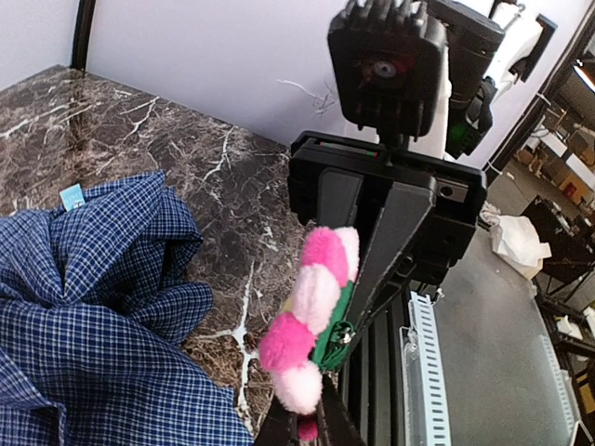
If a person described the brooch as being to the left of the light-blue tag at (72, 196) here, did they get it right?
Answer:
no
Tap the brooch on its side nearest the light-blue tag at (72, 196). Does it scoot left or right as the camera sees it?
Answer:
right
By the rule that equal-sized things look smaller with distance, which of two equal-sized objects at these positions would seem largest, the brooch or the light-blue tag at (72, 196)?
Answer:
the brooch
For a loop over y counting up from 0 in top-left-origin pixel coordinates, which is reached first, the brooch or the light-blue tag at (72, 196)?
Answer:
the light-blue tag
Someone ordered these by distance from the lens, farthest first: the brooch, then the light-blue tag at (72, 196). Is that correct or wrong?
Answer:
wrong
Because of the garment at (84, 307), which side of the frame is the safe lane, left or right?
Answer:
right
